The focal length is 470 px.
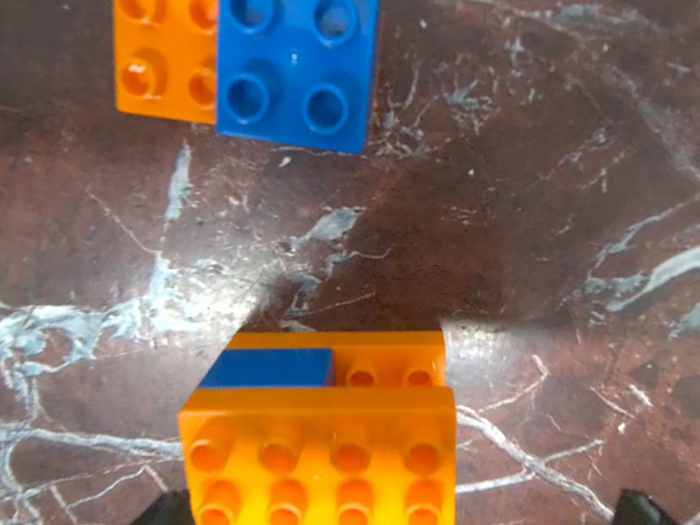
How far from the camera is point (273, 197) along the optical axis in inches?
5.40

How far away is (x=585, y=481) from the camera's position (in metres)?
0.153

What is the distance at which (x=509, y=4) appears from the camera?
0.378 ft

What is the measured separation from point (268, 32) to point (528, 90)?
0.224 feet

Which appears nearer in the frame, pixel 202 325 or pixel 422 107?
pixel 422 107

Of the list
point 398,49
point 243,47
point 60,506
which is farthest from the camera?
point 60,506

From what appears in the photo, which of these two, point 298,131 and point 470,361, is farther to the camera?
point 470,361

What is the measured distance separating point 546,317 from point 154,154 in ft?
0.398

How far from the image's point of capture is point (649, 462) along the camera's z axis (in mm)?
149

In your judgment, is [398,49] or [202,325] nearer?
[398,49]

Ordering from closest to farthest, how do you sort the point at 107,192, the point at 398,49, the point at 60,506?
the point at 398,49, the point at 107,192, the point at 60,506

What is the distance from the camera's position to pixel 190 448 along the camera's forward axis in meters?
0.113

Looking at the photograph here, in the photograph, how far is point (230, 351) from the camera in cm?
13.5

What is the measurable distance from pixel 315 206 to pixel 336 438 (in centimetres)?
5.9

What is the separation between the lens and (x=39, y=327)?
157 mm

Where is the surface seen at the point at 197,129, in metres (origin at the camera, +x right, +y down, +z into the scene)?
(-0.041, -0.034, 0.134)

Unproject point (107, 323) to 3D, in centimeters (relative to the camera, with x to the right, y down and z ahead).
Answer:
(-7.3, 1.7, 15.4)

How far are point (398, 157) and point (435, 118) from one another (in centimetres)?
1.4

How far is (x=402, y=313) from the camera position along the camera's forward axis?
0.143m

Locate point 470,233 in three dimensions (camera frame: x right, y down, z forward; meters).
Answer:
(0.035, -0.008, 0.133)

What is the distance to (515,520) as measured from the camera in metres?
0.160

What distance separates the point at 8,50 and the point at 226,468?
11.6cm

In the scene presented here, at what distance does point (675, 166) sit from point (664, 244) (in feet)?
0.069
